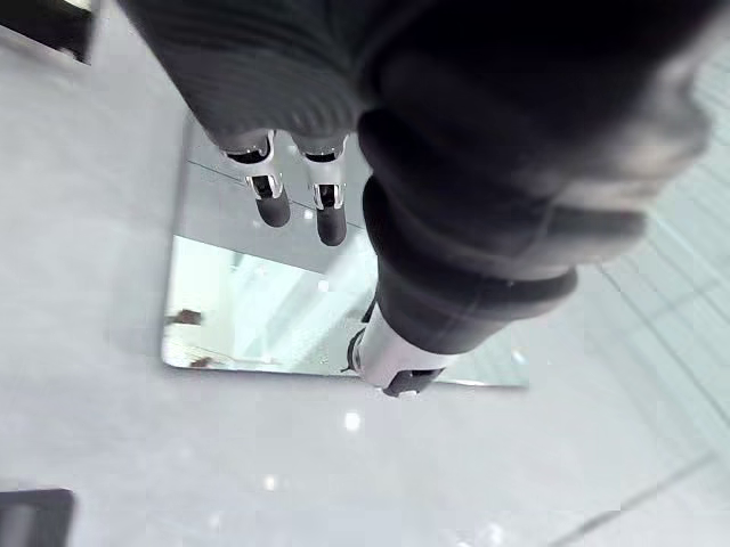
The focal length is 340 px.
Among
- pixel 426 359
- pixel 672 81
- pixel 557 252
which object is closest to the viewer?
pixel 672 81

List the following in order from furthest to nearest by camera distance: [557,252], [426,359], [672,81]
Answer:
1. [426,359]
2. [557,252]
3. [672,81]

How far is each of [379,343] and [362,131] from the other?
83 mm

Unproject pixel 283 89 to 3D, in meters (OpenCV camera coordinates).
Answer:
(-0.024, -0.049, 0.088)

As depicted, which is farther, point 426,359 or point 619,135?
point 426,359

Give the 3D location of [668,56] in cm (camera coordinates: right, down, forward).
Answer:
(3.8, -2.9, 4.4)

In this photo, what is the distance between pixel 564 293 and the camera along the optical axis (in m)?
0.074

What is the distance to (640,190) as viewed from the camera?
60mm

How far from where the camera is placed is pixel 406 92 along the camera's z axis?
67mm

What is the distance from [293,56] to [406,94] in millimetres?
30

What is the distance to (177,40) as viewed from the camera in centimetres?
7.8

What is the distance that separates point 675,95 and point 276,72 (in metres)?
0.078

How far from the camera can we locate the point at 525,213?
0.061m

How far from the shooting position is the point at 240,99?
0.305 feet

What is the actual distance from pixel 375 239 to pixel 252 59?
5.0 cm

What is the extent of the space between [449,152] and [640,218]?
4.0 centimetres

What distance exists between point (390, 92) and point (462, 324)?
0.061 metres

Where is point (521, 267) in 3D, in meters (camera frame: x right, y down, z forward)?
(0.031, -0.003, 0.073)

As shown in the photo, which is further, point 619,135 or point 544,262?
point 544,262

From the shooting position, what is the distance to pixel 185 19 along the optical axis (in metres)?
0.074

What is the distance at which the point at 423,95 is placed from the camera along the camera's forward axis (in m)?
0.065

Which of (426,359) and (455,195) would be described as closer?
(455,195)

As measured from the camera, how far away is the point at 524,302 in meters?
0.082
